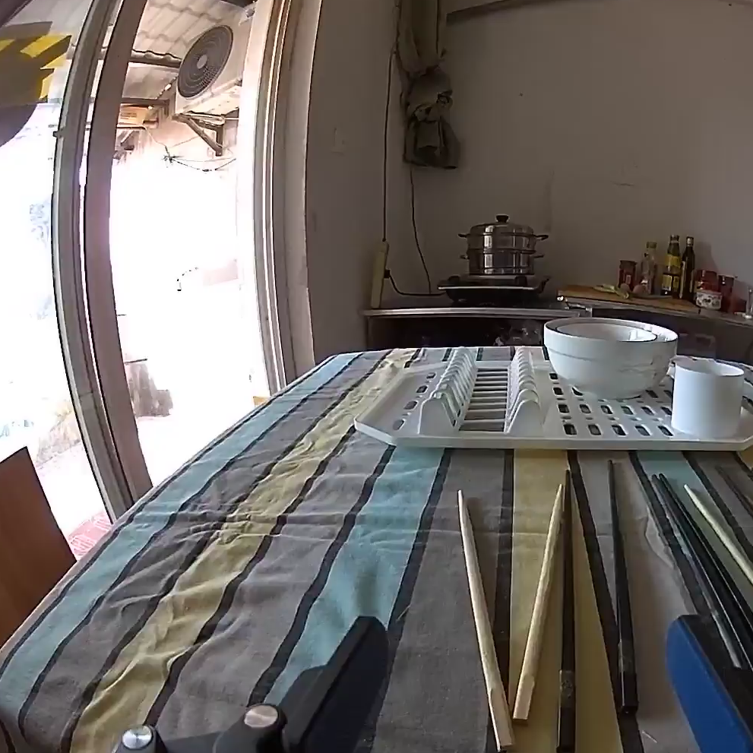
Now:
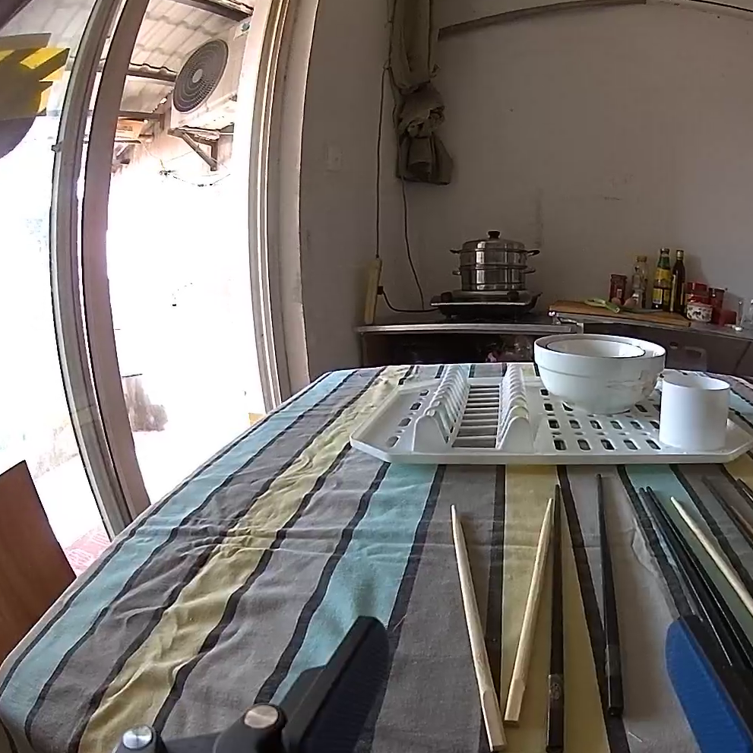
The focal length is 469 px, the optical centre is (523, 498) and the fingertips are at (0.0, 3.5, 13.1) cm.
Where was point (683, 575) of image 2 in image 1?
[698, 566]
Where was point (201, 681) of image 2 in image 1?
[196, 673]
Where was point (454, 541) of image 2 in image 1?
[460, 528]
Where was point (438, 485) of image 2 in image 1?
[445, 469]
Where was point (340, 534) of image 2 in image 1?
[342, 520]
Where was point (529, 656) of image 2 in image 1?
[538, 650]
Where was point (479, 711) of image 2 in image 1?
[486, 709]
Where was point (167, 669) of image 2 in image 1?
[162, 660]
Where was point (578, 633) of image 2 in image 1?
[590, 626]
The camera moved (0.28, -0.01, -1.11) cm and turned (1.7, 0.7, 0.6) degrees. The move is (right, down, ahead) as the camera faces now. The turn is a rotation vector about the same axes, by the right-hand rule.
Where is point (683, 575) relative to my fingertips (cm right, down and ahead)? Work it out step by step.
Match in image 1: (698, 566)
Lens distortion: too large to triangulate
Estimated depth ≈ 26.5 cm
Right of the camera ≈ 9.5 cm
Down from the camera ≈ 4.6 cm
From the fingertips = (right, down, depth) - fingertips = (9.5, 4.6, 26.5) - (0.0, 3.5, 13.1) = (9.5, 1.1, 13.4) cm
Between the fingers? no
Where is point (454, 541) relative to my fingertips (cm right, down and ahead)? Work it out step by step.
Match in image 1: (460, 528)
Lens distortion: small
Without the rotation = (460, 528) rotated by (-1.7, -0.7, -0.6) degrees = (454, 543)
Disparity in y = 543 - 541 = 2 px, too small to triangulate
Estimated depth ≈ 30.0 cm
Right of the camera = (x - centre x) · depth / focal length = (454 - 523) · 30.0 / 469 = -4.4 cm
Down from the camera = (y - centre y) · depth / focal length = (541 - 498) · 30.0 / 469 = 2.8 cm
From the fingertips = (right, down, depth) - fingertips = (-4.4, 2.8, 30.0) - (0.0, 3.5, 13.1) = (-4.4, -0.7, 16.9) cm
Between the fingers? no
